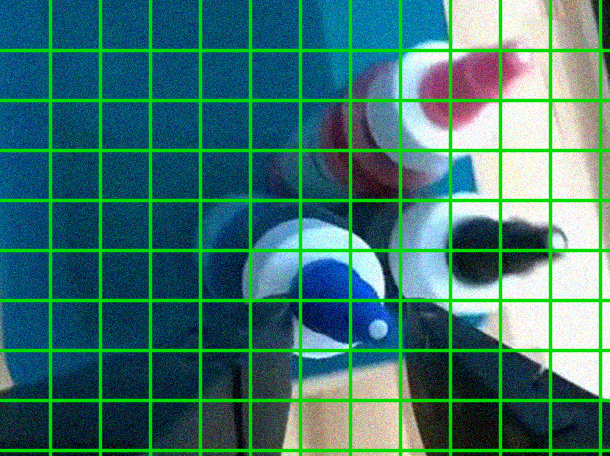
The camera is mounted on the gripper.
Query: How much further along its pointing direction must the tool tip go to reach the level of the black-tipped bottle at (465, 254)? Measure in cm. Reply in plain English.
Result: Around 1.2 centimetres to go.
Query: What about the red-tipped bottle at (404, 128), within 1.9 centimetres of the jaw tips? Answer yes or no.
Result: no
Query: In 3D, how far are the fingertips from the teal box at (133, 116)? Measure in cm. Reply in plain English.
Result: 12.7 centimetres from the fingertips.
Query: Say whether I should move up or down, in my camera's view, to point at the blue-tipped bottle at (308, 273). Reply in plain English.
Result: Move up in the image.
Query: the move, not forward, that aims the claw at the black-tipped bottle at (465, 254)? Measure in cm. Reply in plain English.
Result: 2.3 centimetres to the right and 0.9 centimetres up to line up with the black-tipped bottle at (465, 254).
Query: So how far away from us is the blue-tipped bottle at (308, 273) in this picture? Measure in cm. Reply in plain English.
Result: 10.6 centimetres from the camera.
